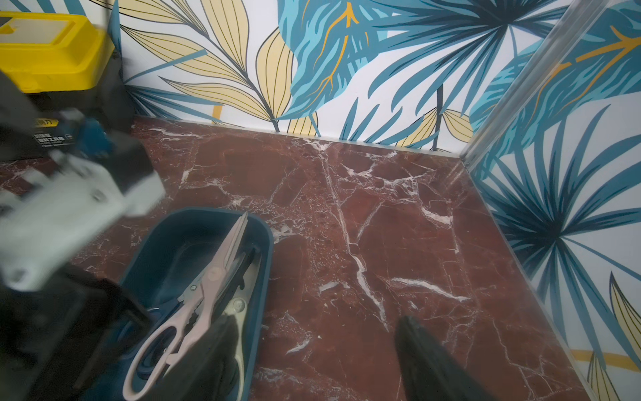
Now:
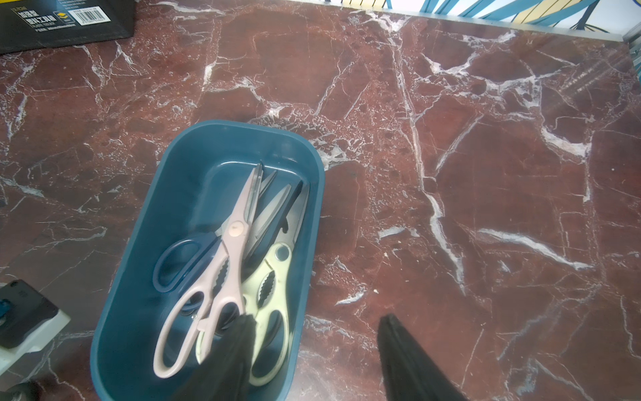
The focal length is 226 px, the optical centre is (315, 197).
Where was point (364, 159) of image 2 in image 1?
[306, 233]
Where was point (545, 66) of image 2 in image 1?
[417, 171]
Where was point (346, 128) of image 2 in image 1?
[292, 211]
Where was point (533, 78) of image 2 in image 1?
[411, 178]
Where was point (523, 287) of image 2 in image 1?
[428, 319]
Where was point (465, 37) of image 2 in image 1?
[367, 154]
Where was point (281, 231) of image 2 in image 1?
[239, 288]
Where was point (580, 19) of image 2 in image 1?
[432, 145]
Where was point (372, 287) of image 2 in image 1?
[316, 334]
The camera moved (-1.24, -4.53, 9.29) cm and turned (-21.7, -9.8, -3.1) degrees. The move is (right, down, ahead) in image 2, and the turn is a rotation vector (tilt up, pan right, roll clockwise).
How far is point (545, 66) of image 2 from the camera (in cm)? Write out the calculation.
Match in image 1: (417, 171)
Lens distortion: small, but non-square pixels can throw off triangulation
Estimated depth: about 34.5 cm
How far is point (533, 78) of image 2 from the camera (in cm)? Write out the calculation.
Match in image 1: (411, 178)
Lens distortion: small, but non-square pixels can throw off triangulation
Estimated depth: about 33.8 cm
